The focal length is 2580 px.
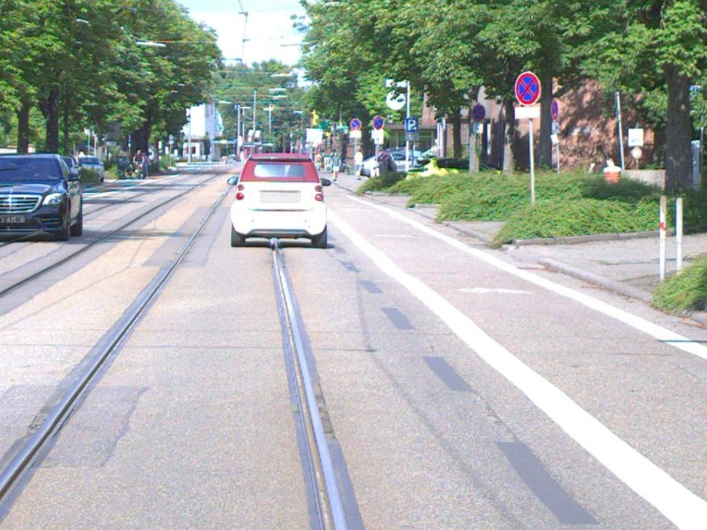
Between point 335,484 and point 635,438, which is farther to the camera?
point 635,438

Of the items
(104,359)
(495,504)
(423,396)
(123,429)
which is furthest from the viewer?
(104,359)

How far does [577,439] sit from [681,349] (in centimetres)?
706

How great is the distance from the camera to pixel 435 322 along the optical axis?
23341mm

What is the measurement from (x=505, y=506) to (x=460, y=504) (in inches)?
8.0

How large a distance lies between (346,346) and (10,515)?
9298mm

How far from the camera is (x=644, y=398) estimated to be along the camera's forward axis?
16.5 metres

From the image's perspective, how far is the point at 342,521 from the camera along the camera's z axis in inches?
424

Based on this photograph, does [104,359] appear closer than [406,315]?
Yes

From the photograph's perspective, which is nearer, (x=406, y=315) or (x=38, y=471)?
(x=38, y=471)

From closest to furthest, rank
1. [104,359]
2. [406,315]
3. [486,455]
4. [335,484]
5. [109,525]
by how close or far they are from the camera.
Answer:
[109,525] < [335,484] < [486,455] < [104,359] < [406,315]

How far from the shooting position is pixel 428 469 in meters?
12.4

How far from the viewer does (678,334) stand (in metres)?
22.8

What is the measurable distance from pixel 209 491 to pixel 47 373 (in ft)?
19.9

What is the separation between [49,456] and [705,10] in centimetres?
3279

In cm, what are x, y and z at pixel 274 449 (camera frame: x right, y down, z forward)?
(-40, 93, 1308)

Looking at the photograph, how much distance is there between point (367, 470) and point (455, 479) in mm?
519

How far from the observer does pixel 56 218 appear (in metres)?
44.2

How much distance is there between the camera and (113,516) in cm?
1082

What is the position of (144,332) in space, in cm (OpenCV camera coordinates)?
(-175, 56, 2167)

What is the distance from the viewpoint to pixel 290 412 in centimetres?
1507

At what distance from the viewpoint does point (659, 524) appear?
35.2ft

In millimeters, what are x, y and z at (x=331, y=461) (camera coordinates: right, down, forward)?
(-109, 980, 12958)
